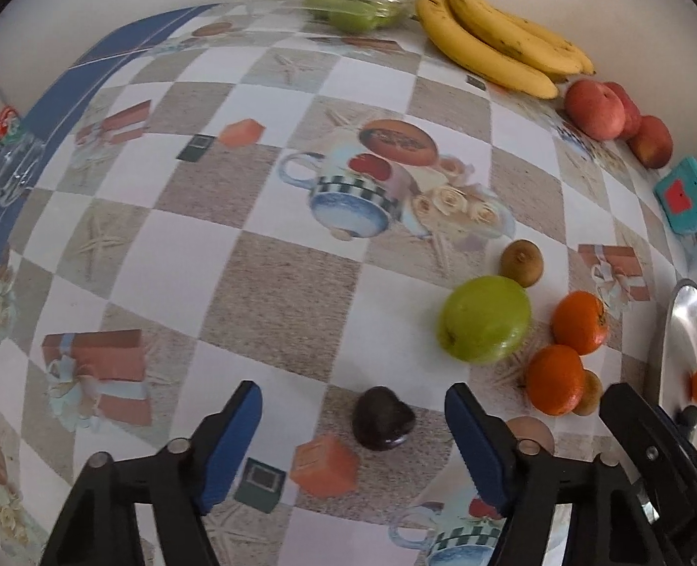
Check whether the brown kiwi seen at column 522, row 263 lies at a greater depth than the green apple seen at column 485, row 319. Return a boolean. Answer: True
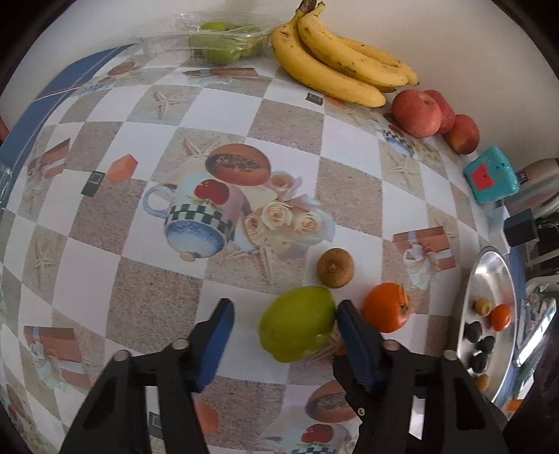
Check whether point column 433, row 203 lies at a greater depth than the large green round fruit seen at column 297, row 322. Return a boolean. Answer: True
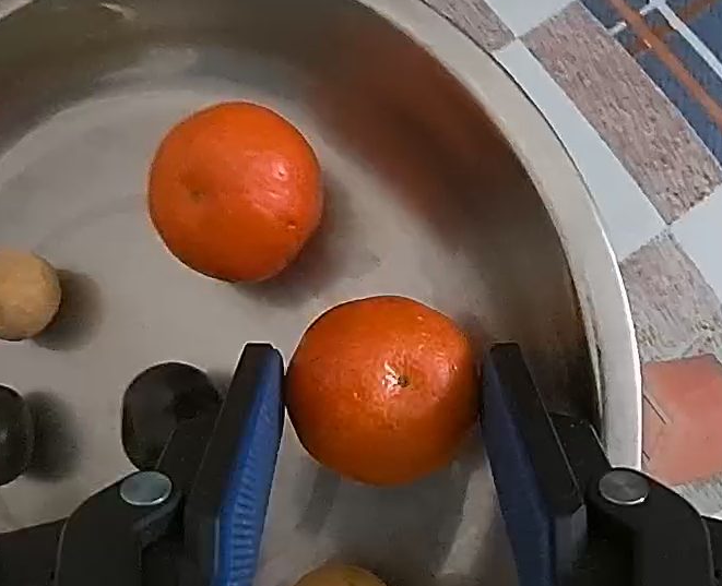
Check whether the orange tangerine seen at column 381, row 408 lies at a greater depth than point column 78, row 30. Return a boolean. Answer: False
